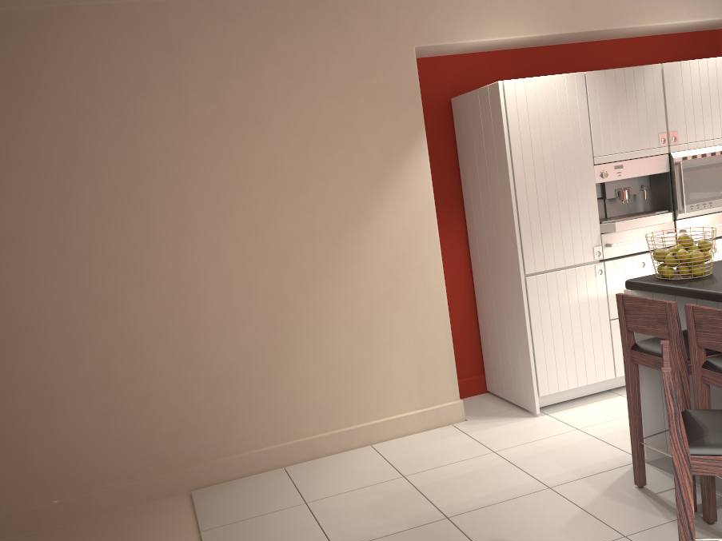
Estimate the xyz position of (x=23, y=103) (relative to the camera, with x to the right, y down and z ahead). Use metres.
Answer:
(-1.93, -0.96, 4.01)

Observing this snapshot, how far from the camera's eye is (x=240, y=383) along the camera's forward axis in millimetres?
4523

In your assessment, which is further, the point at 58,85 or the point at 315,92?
the point at 315,92

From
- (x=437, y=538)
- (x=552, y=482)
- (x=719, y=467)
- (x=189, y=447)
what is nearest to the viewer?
(x=719, y=467)

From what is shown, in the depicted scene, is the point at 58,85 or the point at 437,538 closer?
the point at 437,538

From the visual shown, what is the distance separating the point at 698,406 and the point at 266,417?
2560mm

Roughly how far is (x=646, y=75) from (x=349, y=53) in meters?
2.08

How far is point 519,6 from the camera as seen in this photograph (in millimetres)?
4943

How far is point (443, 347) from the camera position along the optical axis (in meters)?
4.95

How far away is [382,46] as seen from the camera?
4.65m

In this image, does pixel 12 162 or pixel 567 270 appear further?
pixel 567 270

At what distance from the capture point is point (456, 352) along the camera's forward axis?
5.47 metres

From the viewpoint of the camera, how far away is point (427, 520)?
365cm

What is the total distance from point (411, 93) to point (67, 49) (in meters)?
2.15

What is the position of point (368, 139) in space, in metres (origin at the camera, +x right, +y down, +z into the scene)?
(0.05, -0.86, 4.67)

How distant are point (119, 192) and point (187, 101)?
0.69m

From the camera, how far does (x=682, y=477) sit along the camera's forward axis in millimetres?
2329

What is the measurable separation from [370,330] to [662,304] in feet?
6.57

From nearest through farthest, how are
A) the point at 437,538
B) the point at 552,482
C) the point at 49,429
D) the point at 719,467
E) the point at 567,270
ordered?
the point at 719,467 < the point at 437,538 < the point at 552,482 < the point at 49,429 < the point at 567,270

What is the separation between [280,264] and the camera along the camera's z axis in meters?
4.55

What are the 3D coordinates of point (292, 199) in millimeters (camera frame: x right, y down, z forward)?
(-442, -457, 4542)

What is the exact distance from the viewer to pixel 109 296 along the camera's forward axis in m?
4.23

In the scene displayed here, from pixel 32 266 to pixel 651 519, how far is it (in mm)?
3564
